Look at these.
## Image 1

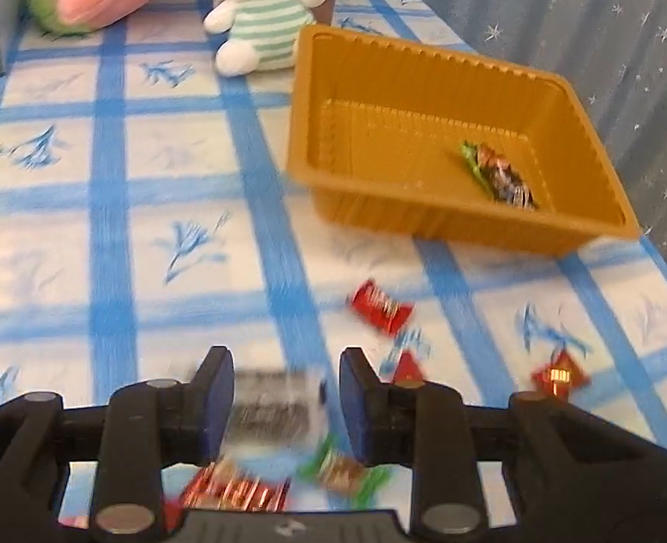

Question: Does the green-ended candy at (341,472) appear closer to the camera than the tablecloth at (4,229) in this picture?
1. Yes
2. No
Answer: 1. Yes

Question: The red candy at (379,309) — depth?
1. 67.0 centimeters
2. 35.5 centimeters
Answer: 2. 35.5 centimeters

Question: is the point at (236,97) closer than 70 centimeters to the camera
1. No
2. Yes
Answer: 2. Yes

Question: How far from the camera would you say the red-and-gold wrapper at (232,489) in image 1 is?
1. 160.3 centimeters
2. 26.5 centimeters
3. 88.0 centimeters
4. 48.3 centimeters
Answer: 2. 26.5 centimeters

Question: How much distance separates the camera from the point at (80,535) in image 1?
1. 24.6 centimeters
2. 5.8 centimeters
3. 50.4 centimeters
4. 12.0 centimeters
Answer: 2. 5.8 centimeters

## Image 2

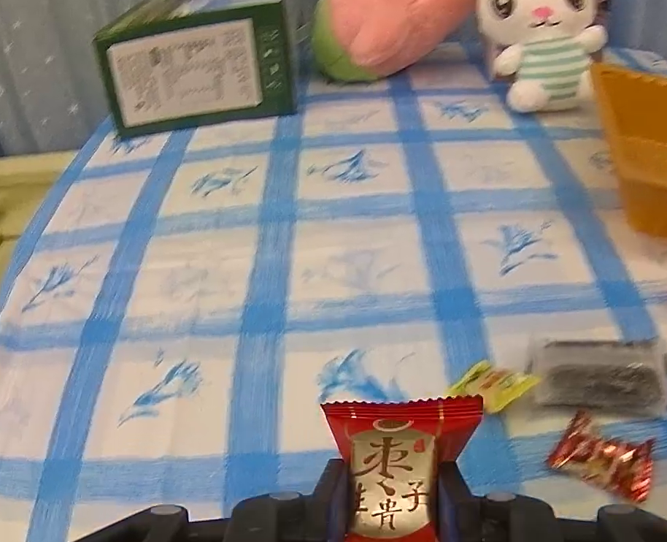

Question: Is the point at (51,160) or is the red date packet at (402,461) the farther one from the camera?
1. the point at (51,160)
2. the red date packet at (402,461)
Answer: 1. the point at (51,160)

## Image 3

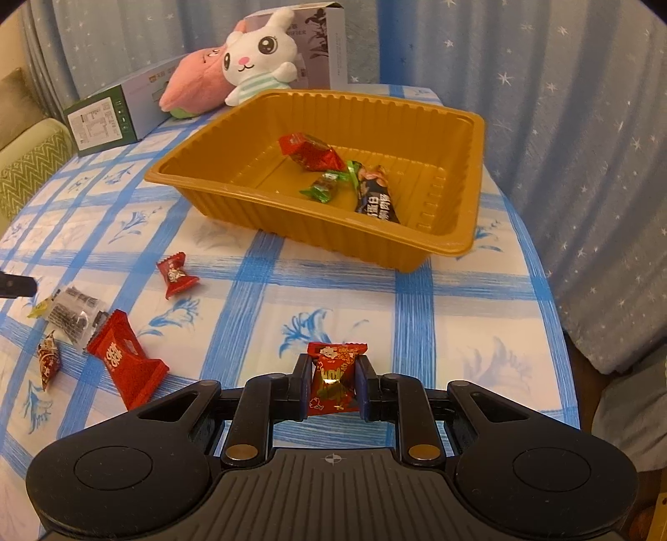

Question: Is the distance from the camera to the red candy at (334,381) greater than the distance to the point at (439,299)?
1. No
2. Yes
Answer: 1. No

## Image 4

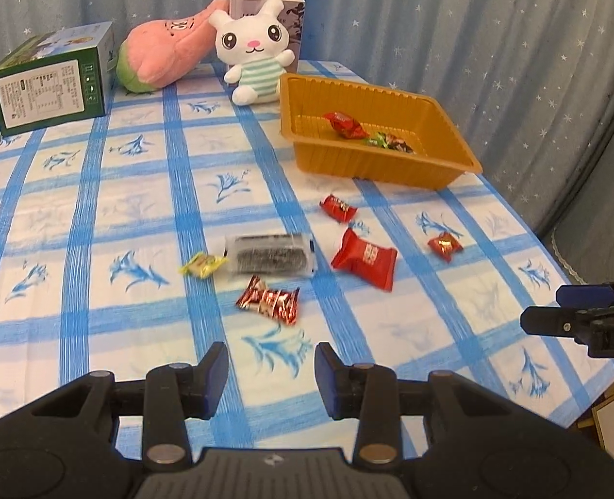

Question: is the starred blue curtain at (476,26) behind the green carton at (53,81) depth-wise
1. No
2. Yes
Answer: 2. Yes

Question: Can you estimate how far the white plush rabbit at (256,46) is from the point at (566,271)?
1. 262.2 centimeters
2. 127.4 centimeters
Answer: 2. 127.4 centimeters

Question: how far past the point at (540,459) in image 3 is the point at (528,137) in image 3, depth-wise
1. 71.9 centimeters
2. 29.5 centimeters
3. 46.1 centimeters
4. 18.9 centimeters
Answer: 3. 46.1 centimeters

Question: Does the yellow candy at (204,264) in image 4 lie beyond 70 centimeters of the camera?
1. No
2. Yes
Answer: 1. No

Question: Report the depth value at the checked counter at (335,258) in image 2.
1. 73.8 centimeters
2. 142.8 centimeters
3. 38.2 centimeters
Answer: 3. 38.2 centimeters

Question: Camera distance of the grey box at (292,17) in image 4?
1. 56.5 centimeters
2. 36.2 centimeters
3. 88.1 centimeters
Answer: 1. 56.5 centimeters

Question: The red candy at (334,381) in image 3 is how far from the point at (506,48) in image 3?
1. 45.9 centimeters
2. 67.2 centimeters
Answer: 2. 67.2 centimeters

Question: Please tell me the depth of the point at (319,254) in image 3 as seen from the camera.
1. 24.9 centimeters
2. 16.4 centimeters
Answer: 1. 24.9 centimeters

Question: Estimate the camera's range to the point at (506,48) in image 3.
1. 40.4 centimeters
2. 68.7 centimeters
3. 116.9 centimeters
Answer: 1. 40.4 centimeters

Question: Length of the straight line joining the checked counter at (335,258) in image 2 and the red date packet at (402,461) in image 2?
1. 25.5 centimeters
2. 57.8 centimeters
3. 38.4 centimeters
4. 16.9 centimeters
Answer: 1. 25.5 centimeters

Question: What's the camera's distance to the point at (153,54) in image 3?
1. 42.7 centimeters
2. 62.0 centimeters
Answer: 2. 62.0 centimeters

